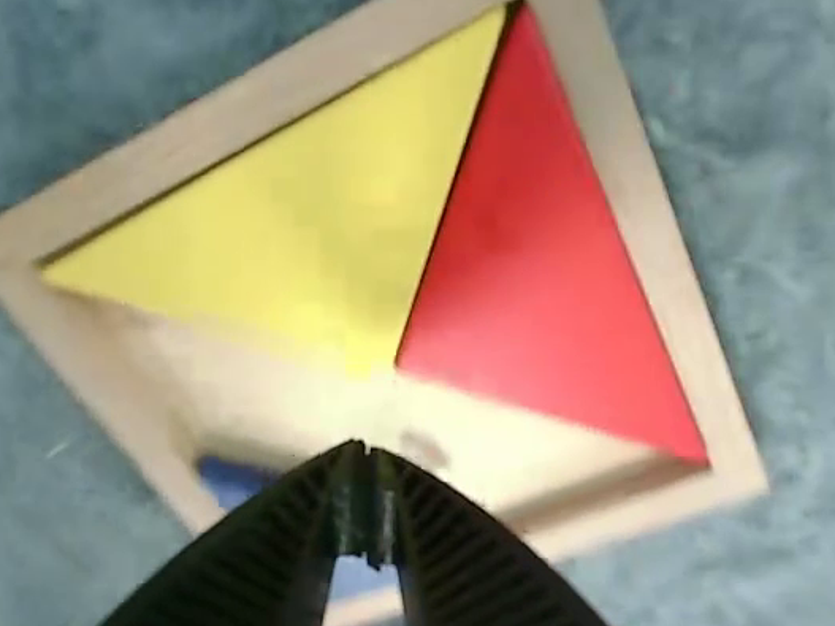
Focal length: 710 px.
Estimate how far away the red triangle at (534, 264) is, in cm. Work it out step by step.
Physical size ≈ 4.1 cm
Edge pixels: (409, 314), (619, 231)
Size in the image = √((619 − 409)² + (314 − 231)²) = 226 px
Distance = focal length × physical size ÷ size in the image = 710 × 4.1 ÷ 226 = 12.9 cm
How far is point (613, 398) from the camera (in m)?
0.14
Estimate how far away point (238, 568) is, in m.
0.09
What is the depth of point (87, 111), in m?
0.13
